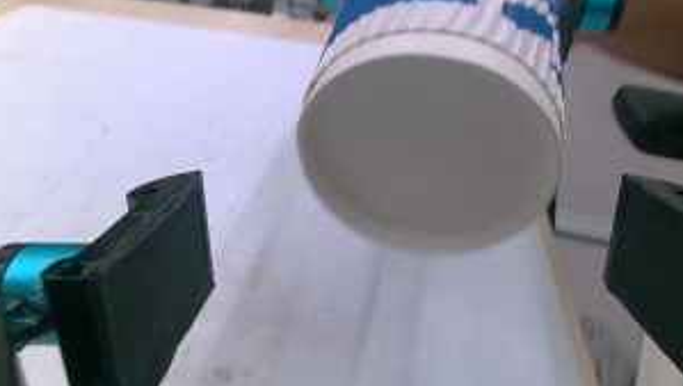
Question: Compared with the spot at pixel column 426, row 119, is the spot at pixel column 631, row 341 closer to the camera? (Y/N)
Answer: N

Question: Tell me how far into the scene the spot at pixel column 327, row 138 sits, measured from the camera. [centimetres]
Answer: 10.3 centimetres or so.

Question: Depth of the spot at pixel column 617, row 254 from the viewer, in centimetres?
Answer: About 10.0 centimetres.

Question: What's the 3D distance the spot at pixel column 416, row 193 to the spot at pixel column 631, row 341, in centimetres?
Answer: Just about 31.6 centimetres.

